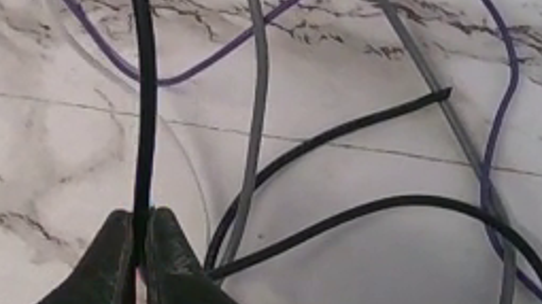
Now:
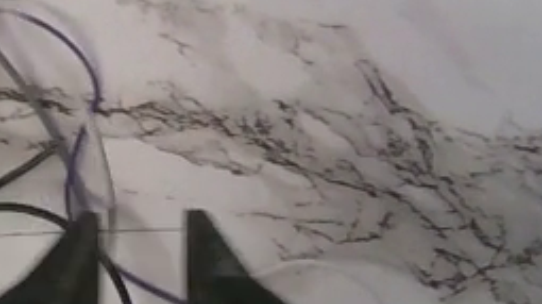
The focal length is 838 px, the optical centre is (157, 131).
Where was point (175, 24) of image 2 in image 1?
out of view
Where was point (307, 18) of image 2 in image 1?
out of view
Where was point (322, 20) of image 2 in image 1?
out of view
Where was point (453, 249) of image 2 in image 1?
out of view
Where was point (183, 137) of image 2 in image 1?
out of view
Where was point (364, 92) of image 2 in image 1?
out of view
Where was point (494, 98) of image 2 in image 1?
out of view
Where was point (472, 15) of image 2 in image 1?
out of view
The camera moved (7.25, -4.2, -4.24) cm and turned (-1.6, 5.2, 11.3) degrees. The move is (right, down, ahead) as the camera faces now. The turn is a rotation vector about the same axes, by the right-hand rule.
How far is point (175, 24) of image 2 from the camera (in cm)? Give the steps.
Same point in image 1: out of view, so can't triangulate
Depth: about 28.4 cm
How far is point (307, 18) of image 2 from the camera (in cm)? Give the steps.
Same point in image 1: out of view, so can't triangulate
Depth: about 27.9 cm
